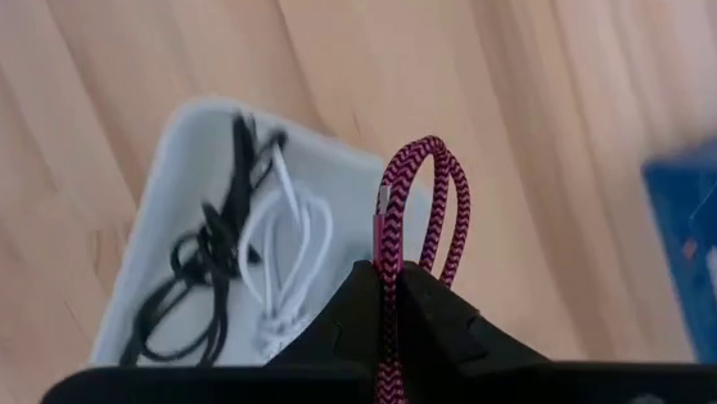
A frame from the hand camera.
1. Tell me the distance from the viewpoint to the spot at 599,35. No need to be exact.
approx. 28 centimetres
2. When you look at this picture and think about how far things are from the camera, which would you say is nearer, the spot at 388,191 or the spot at 698,90?
the spot at 388,191
3. How far is the spot at 215,345 located from the spot at 388,191? No need to be exact.
approx. 24 centimetres
